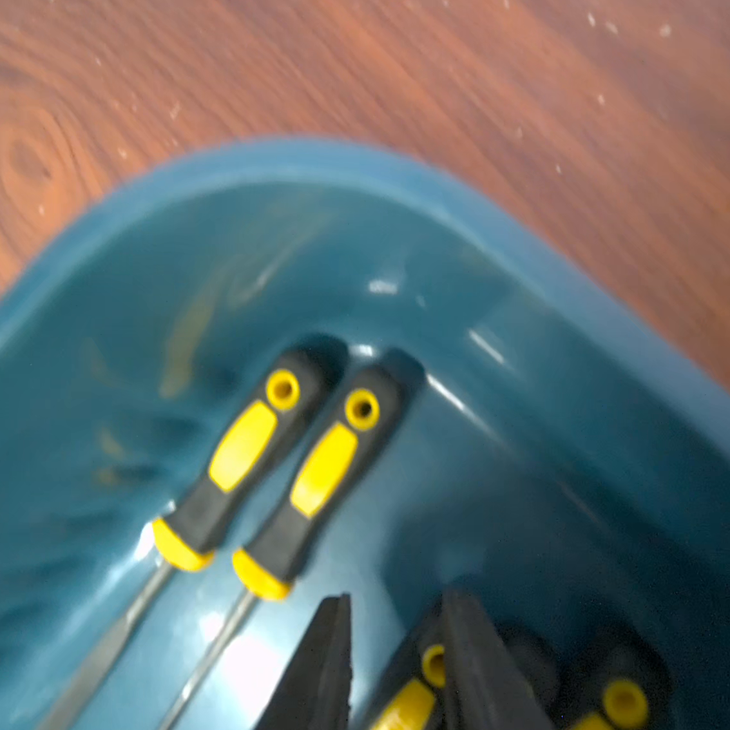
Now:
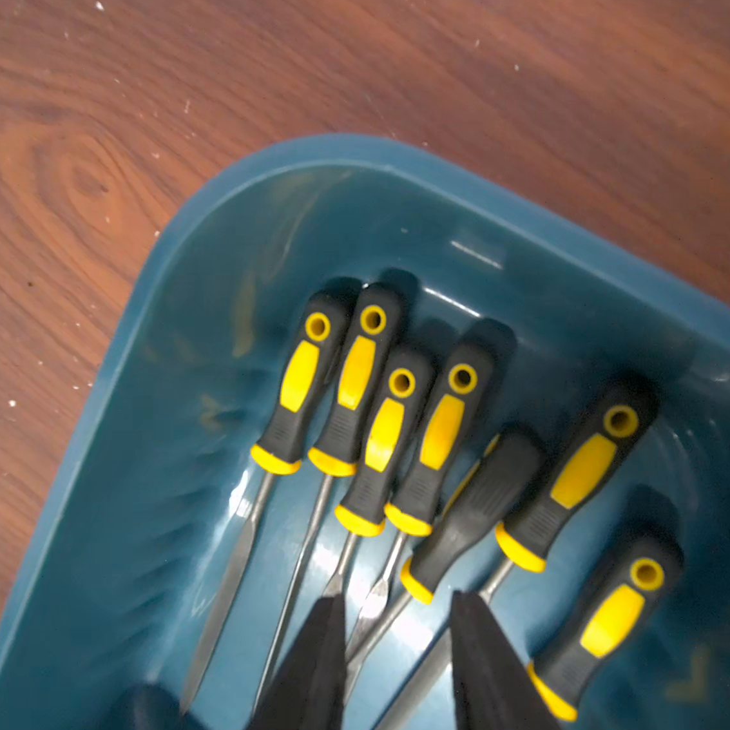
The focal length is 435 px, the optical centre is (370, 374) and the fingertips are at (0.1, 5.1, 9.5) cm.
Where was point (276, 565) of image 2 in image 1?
[146, 687]
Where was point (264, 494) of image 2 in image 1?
[153, 588]
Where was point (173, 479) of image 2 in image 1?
[29, 538]
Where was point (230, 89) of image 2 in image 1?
[231, 105]
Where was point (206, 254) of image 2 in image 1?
[147, 255]
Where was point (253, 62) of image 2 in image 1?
[265, 85]
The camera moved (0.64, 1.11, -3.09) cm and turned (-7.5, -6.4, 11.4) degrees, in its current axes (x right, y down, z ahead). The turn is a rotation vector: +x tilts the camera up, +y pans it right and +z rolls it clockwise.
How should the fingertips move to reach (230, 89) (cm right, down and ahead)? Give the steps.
Match in image 1: (231, 105)
Lens distortion: small, but non-square pixels can throw off triangulation
Depth ~ 16.8 cm
Right of the camera ~ -5.5 cm
Down from the camera ~ -10.3 cm
From the fingertips = (right, down, depth) - fingertips = (-5.5, -10.3, 16.8) - (0.1, 5.1, 9.5) = (-5.6, -15.4, 7.3) cm
Between the fingers? no
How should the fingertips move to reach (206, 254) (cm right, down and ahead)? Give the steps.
Match in image 1: (147, 255)
Lens distortion: small
With the camera's turn undone = (147, 255) rotated by (7.5, 6.4, -11.4) degrees = (174, 242)
Disparity in x = 174 - 206 = -32 px
Pixels from centre = 174 - 370 = -196 px
Depth = (focal length * move right - pixels from centre * move ahead) / disparity = (435 * 0.64 - (-196) * (-3.09)) / (-32) = (278.4 - 605.64) / (-32) = -327.24 / (-32) = 10.2 cm
Right of the camera ~ -3.9 cm
Down from the camera ~ -2.6 cm
From the fingertips = (right, down, depth) - fingertips = (-3.9, -2.6, 10.2) - (0.1, 5.1, 9.5) = (-4.0, -7.7, 0.7) cm
Between the fingers? no
